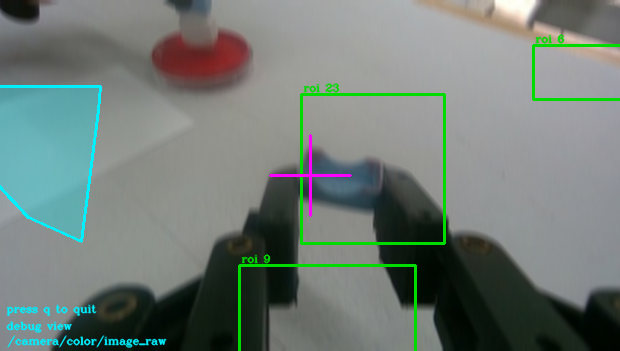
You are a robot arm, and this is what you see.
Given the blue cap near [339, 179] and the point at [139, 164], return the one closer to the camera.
the blue cap near [339, 179]

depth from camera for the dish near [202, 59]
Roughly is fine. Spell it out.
twenty-five centimetres

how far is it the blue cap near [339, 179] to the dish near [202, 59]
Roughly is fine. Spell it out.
twenty-one centimetres

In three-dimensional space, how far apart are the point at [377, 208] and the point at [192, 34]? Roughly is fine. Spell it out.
twenty-two centimetres

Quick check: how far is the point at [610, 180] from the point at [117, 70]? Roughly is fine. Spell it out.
thirty-six centimetres

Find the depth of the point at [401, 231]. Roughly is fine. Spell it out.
seven centimetres

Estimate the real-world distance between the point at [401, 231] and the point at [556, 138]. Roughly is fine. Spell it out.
twenty-two centimetres

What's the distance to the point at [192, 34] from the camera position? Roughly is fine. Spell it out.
twenty-four centimetres

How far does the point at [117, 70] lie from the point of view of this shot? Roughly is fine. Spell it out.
twenty-five centimetres

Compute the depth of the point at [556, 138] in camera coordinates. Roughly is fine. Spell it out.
twenty-three centimetres

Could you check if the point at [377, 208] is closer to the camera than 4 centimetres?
no

